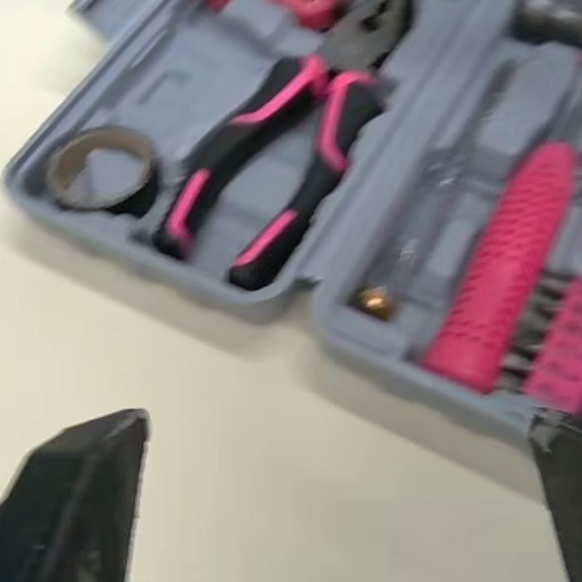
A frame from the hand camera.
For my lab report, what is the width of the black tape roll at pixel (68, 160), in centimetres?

About 4 centimetres across.

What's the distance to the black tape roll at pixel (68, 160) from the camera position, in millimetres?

The camera is 238 millimetres from the black tape roll at pixel (68, 160).

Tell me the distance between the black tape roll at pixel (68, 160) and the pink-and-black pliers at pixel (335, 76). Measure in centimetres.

~11 centimetres

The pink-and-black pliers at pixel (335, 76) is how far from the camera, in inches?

Around 10 inches.

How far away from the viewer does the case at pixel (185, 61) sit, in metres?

Around 0.26 metres.

